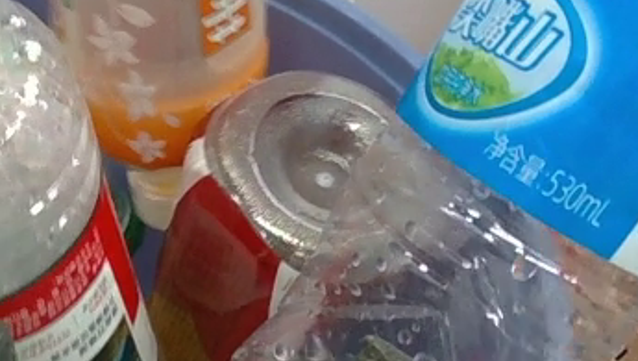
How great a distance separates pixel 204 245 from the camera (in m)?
0.202

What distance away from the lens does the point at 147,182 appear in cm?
22.7

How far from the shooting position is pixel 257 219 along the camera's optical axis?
18.8 cm

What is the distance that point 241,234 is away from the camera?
19.4 centimetres

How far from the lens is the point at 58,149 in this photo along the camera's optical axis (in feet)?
0.475

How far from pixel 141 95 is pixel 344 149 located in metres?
0.057

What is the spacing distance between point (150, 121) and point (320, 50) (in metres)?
0.065

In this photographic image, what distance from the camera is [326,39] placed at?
25.5 cm

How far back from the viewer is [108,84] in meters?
0.213

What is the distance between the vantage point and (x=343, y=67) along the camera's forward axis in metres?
0.255

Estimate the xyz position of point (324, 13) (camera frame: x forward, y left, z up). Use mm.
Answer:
(255, -1, 51)

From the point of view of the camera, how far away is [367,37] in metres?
0.252

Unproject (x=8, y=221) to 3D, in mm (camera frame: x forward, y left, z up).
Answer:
(138, 56, -7)

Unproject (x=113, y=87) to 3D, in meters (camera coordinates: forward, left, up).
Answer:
(0.213, 0.056, 0.025)
